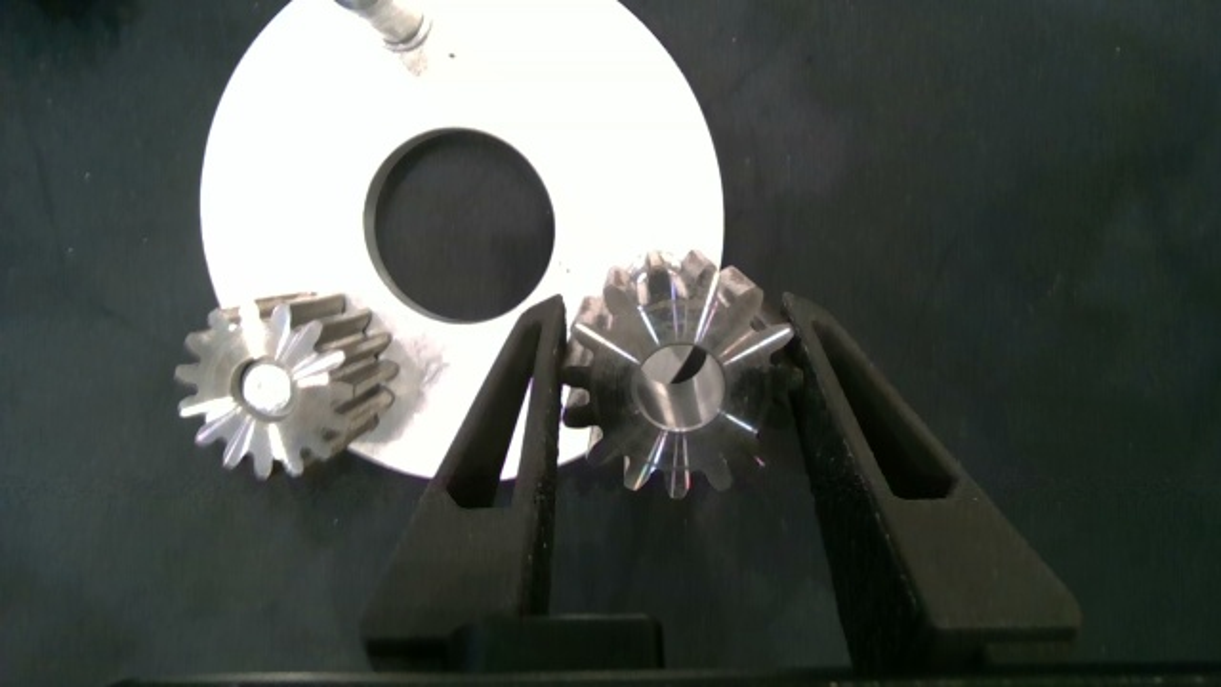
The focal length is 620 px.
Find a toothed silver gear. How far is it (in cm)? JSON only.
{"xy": [287, 378], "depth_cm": 13.8}
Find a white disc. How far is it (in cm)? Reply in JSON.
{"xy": [548, 75], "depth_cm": 15.6}
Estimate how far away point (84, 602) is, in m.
0.19
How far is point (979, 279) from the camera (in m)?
0.17
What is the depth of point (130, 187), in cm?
16.9
